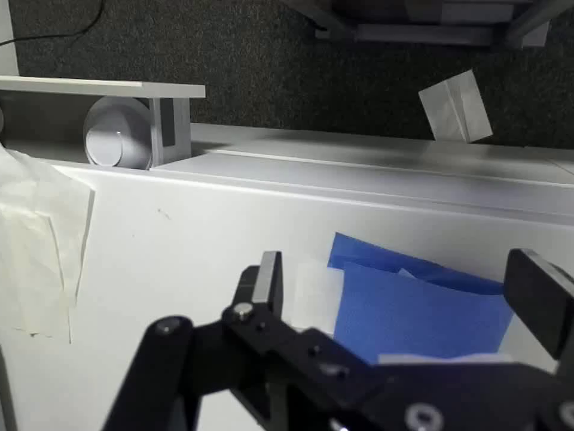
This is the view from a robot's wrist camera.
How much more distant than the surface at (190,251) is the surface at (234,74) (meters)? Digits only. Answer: 0.88
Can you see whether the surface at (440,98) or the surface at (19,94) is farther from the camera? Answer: surface at (440,98)
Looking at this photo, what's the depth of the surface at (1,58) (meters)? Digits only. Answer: 1.63
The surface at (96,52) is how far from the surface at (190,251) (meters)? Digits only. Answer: 1.35
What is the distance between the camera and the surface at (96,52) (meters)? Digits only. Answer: 1.55
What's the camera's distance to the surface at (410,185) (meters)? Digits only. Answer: 0.50
